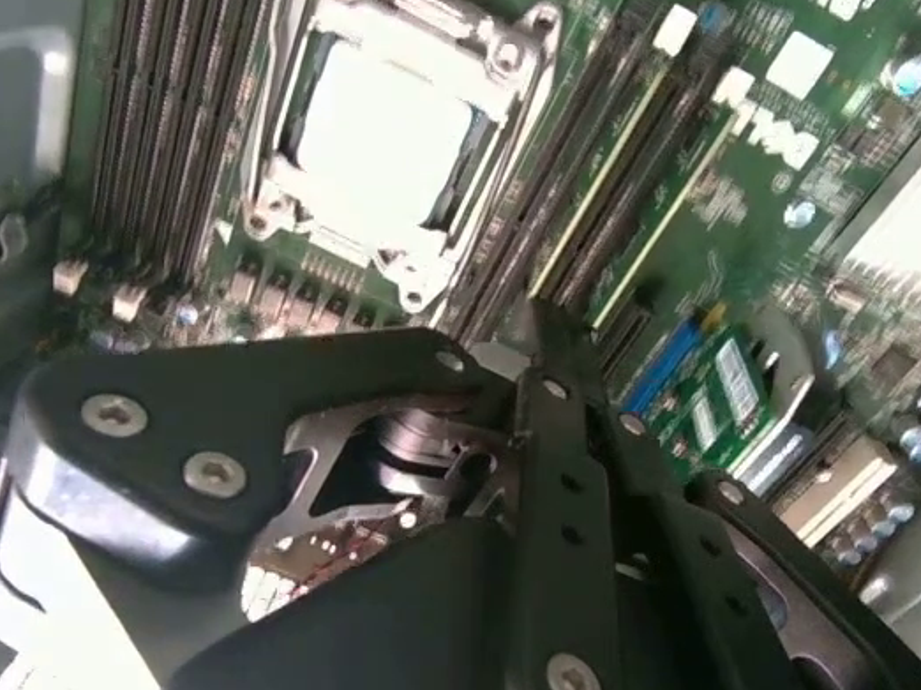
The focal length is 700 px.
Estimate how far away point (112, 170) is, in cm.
21.9
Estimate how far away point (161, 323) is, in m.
0.25
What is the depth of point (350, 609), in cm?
7.1
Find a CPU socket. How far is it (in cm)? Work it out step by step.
Position in the image: (404, 99)
Edges: (263, 102), (514, 166)
Size in pixels = sqrt((514 - 263)**2 + (166 - 102)**2) = 259 px
Real size ~ 7.6 cm
Distance = focal length * real size / size in pixels = 700 * 7.6 / 259 = 20.5 cm
